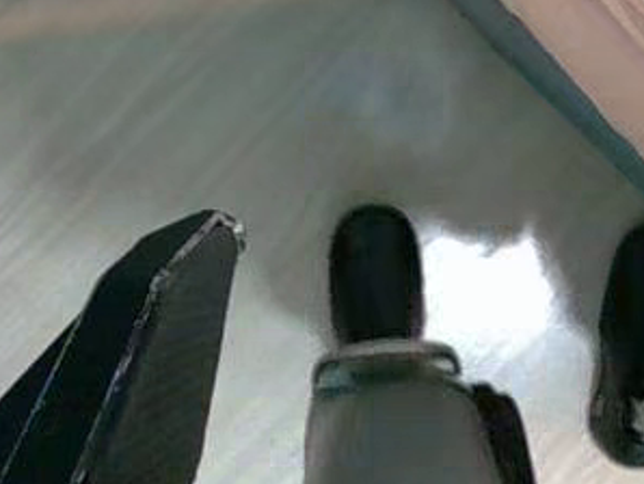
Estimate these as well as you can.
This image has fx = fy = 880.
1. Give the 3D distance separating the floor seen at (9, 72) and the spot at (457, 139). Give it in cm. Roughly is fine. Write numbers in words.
thirty-two centimetres
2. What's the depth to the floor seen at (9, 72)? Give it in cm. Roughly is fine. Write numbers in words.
sixty-four centimetres
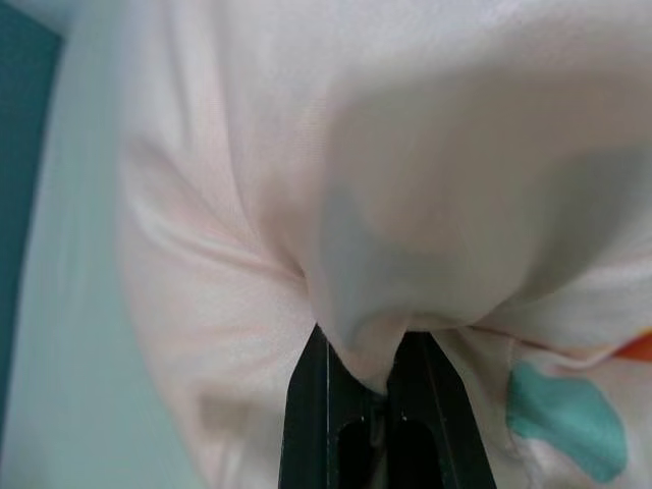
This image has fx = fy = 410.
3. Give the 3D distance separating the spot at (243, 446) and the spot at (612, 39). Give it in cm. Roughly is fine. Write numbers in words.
twelve centimetres
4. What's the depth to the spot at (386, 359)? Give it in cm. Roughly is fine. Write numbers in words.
seven centimetres
